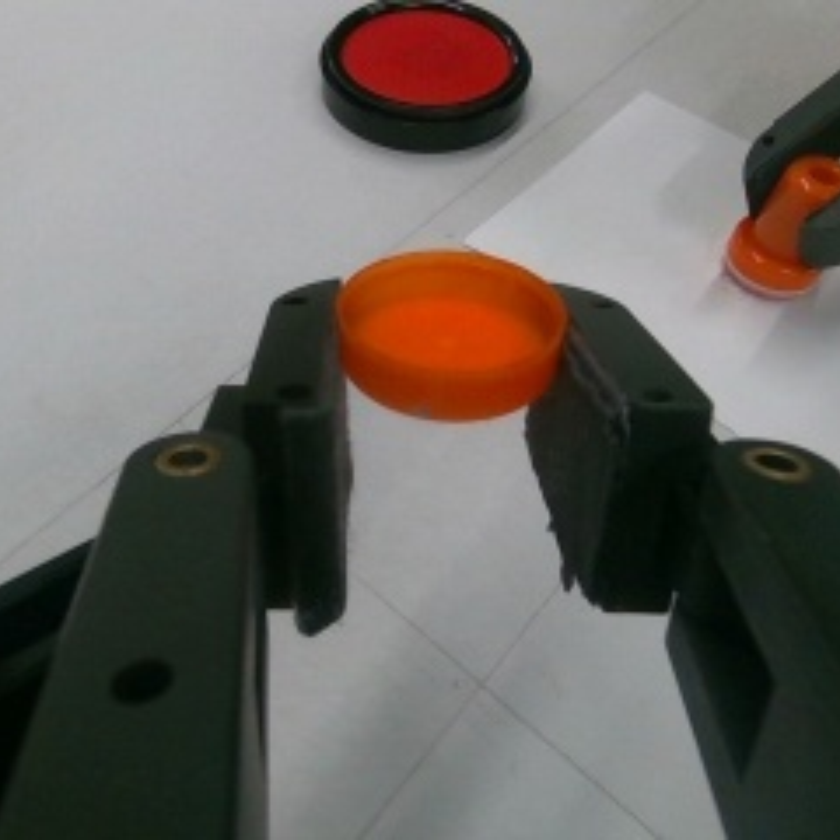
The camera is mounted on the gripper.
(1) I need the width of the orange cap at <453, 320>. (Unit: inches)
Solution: Best guess: 1.2 inches.
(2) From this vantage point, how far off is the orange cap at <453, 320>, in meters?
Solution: Around 0.109 meters.
